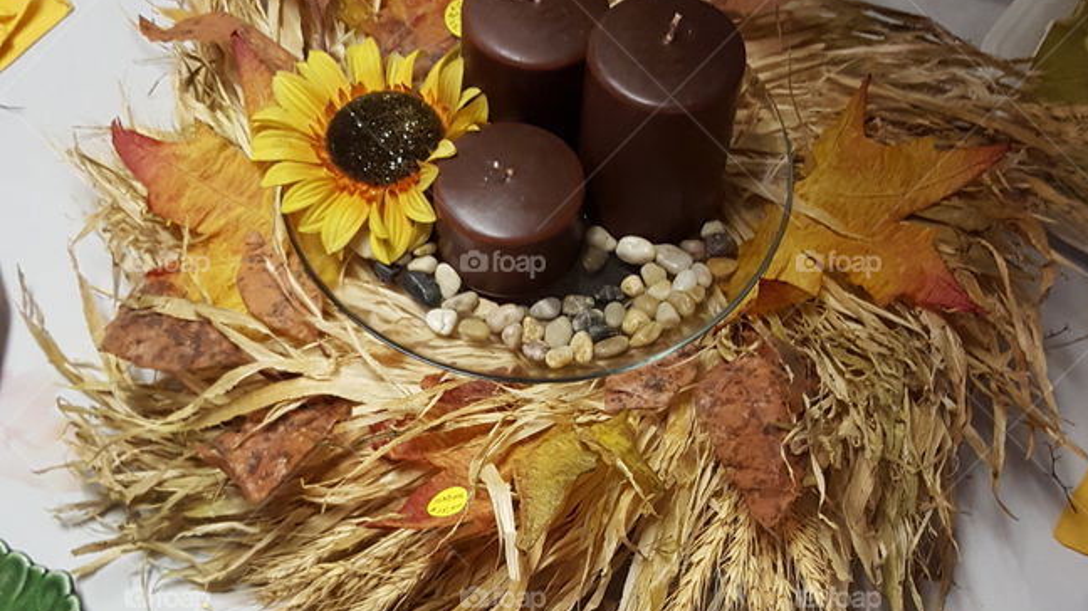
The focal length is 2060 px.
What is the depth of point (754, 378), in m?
1.05
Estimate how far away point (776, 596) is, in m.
1.04
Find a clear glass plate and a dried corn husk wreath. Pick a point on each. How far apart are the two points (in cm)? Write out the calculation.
Clear glass plate: pixel (497, 361), depth ≈ 107.4 cm
Dried corn husk wreath: pixel (598, 452), depth ≈ 103.7 cm
Offset in the image plane ≈ 7.1 cm
Depth offset = 107.4 - 103.7 = 3.7 cm
Straight-line distance = √(offset in the image plane² + depth offset²) = √(7.1² + 3.7²) = 8.0 cm
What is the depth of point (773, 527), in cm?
104.2
